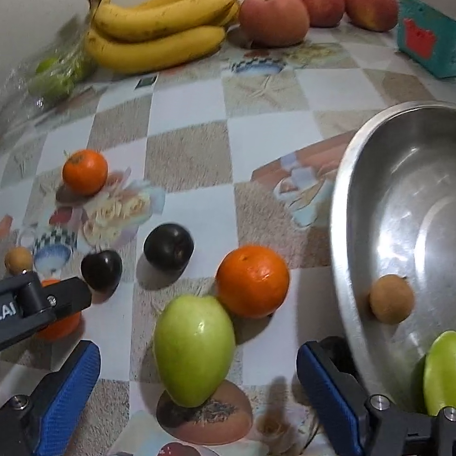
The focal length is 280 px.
Which side of the green fruit @ 193,335 is the inner side, facing the small brown fruit @ 391,295, in the image, right or left?
Answer: right
Gust hitting the small brown fruit @ 391,295 on its outward-facing side: would it move left or right in the photo?
Answer: left
